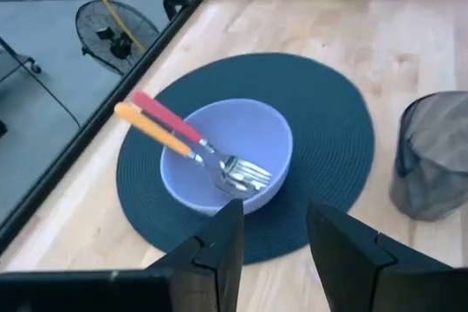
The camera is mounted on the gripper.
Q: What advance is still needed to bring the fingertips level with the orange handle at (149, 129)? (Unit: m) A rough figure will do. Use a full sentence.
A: The forward offset of the orange handle at (149, 129) from the gripper's fingertips along the tool axis is 0.21 m.
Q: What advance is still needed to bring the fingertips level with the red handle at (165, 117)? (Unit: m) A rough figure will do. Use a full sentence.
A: The forward offset of the red handle at (165, 117) from the gripper's fingertips along the tool axis is 0.22 m.
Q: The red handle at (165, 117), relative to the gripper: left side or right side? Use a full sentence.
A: The red handle at (165, 117) is positioned to the gripper's left.
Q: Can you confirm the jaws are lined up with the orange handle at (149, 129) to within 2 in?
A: No
